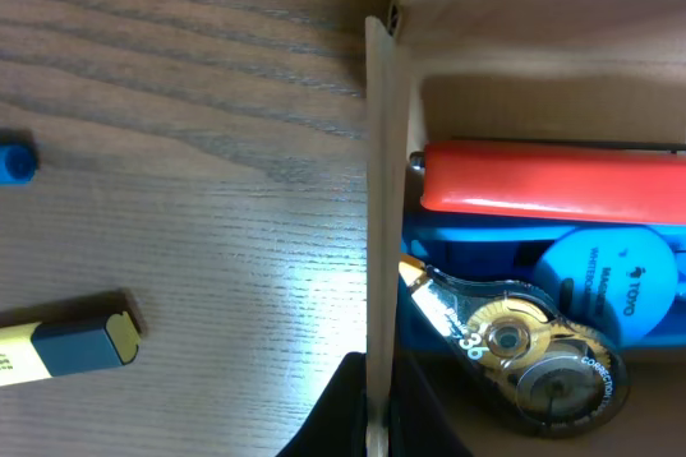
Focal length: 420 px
Query: How far must the jaws travel forward to reach the level of the blue cap located at column 0, row 164?
Result: 68 mm
Query: from the fingertips, is the yellow highlighter under 300 mm away
(yes/no)
Result: Yes
Query: Need to know: does aligning with the blue cap located at column 0, row 164 require a leftward move of the jaws? (yes/no)
Result: Yes
Query: How much should the hand move up or down, in its own frame, to line up with the blue cap located at column 0, row 164?
Result: Up: 29 mm
